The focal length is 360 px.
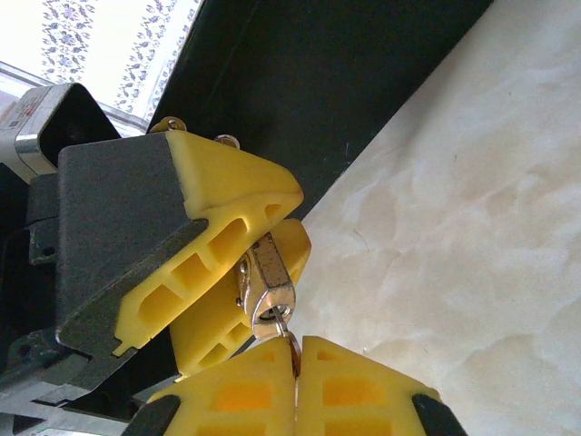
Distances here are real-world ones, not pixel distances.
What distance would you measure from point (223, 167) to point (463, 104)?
0.281 feet

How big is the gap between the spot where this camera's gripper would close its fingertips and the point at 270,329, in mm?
13

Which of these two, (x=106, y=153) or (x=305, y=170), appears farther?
(x=305, y=170)

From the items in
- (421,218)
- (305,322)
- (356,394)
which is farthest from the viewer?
(305,322)

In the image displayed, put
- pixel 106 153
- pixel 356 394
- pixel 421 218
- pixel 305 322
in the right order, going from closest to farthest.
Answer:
pixel 356 394 → pixel 106 153 → pixel 421 218 → pixel 305 322

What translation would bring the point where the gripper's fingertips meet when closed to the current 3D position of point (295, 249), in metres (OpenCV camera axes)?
(0.001, -0.026, 0.034)

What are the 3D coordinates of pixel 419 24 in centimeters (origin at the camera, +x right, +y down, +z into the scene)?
(4.5, -6.8, 12.2)

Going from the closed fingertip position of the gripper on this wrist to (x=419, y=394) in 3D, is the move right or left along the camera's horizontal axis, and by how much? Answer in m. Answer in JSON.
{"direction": "right", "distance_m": 0.023}

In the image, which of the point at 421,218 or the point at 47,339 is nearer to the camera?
the point at 47,339

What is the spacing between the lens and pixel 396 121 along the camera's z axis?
0.149 meters

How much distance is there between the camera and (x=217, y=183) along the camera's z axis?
0.090m

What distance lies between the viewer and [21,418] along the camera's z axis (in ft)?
0.291

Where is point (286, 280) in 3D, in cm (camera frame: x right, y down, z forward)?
(-0.1, 1.6, 9.6)

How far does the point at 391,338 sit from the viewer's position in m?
0.120

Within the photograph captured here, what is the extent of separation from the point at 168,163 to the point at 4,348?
2.18 inches

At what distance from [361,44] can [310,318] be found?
0.112 meters

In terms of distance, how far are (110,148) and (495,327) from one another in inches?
4.57

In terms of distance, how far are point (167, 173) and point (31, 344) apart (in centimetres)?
4.8

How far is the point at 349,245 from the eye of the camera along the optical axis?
0.152 metres

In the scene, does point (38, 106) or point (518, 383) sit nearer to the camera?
point (518, 383)

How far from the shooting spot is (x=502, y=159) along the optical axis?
4.13 inches

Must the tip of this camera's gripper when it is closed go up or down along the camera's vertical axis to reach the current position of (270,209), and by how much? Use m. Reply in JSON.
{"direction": "up", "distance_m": 0.039}

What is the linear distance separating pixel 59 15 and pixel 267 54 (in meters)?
0.650

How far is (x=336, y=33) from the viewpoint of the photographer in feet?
0.373

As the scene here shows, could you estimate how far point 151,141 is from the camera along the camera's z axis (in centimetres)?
10.1

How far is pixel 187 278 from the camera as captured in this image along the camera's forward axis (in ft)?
0.300

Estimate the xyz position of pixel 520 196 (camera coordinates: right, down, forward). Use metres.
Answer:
(0.063, -0.007, 0.097)
